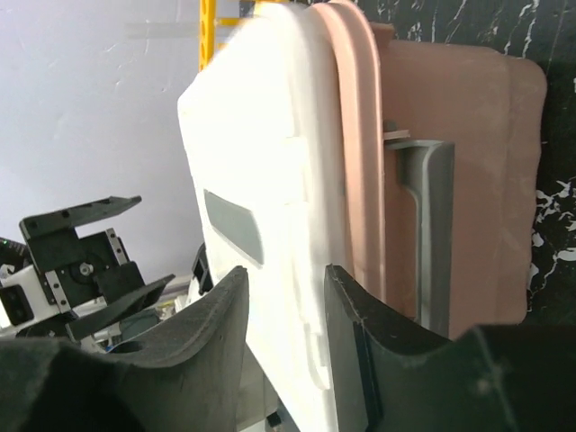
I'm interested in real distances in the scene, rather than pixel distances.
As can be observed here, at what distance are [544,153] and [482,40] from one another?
8.3cm

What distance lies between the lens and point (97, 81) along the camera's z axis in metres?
0.698

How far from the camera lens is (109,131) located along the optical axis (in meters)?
0.746

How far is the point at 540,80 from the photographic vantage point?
210 millimetres

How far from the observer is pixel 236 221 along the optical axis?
257 millimetres

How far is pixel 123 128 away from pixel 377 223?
72.0 centimetres

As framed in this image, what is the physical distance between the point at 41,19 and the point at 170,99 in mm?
233

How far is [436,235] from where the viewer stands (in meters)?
0.146

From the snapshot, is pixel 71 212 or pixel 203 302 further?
pixel 71 212

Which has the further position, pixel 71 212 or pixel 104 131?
pixel 104 131

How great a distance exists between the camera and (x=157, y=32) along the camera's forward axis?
700 millimetres

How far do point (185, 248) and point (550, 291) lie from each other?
81.6 centimetres

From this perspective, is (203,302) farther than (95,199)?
No

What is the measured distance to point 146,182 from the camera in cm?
82.4

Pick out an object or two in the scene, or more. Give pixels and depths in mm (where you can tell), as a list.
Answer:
- grey latch (432, 234): 146 mm
- pink tub (450, 135)

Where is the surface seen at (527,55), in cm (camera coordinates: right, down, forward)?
(13.9, -9.3, 22.4)

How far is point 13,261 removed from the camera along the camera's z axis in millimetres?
458

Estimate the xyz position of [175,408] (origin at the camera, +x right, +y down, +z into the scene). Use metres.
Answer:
(-0.017, 0.029, 0.057)
